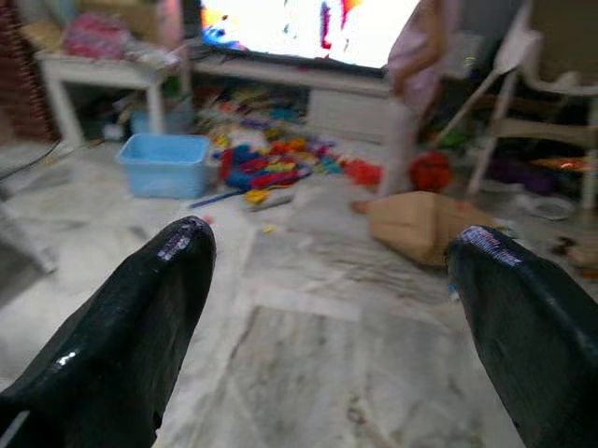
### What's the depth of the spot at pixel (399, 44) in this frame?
Roughly 49.2 in.

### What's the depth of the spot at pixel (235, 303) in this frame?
Roughly 43.9 in.

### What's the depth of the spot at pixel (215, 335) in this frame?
Roughly 40.3 in.

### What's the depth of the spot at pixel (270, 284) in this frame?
Roughly 46.9 in.

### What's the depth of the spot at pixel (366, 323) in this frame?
Roughly 43.1 in.

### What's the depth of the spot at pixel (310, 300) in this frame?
Roughly 45.3 in.

